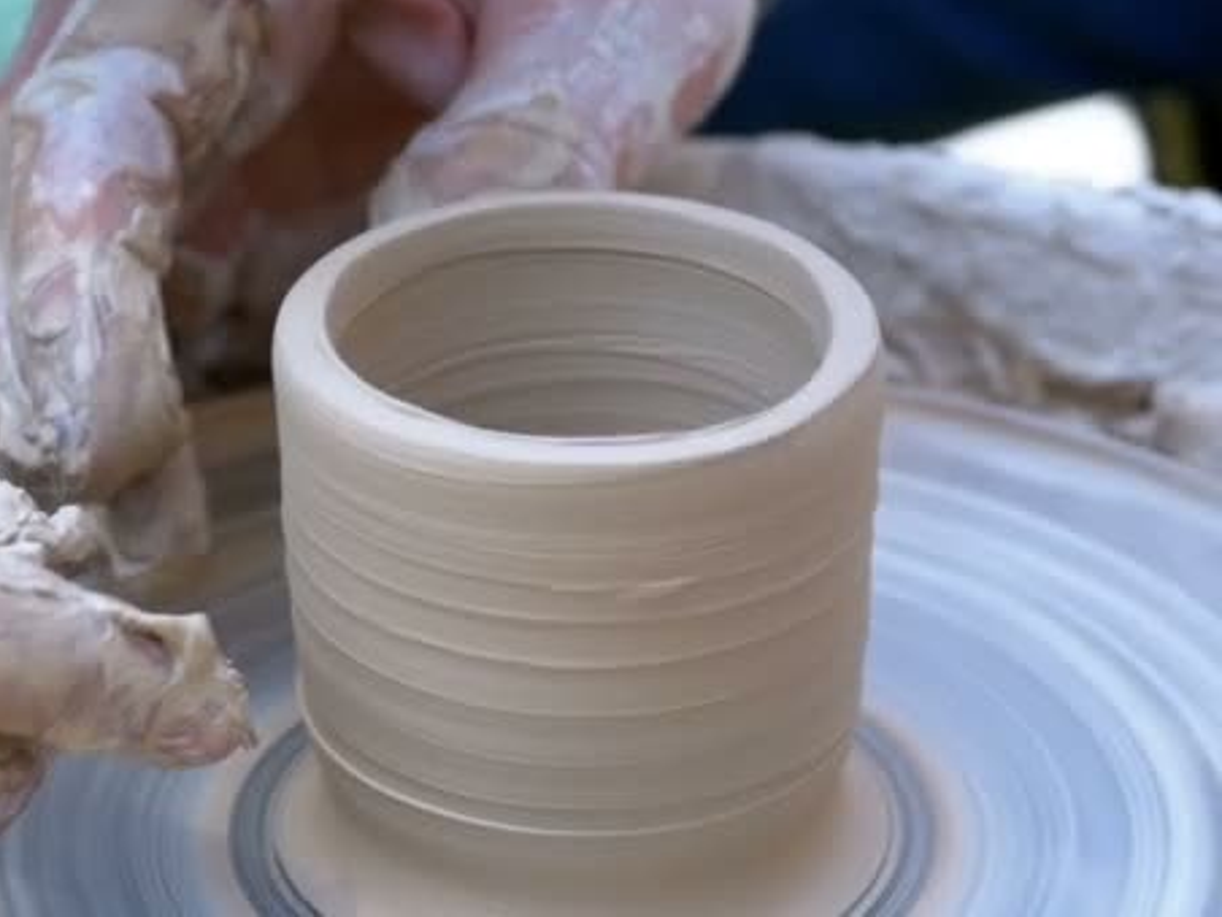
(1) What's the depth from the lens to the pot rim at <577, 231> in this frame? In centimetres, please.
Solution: 43.8 centimetres.
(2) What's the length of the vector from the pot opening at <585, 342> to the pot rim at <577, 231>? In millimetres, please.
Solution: 19 millimetres.
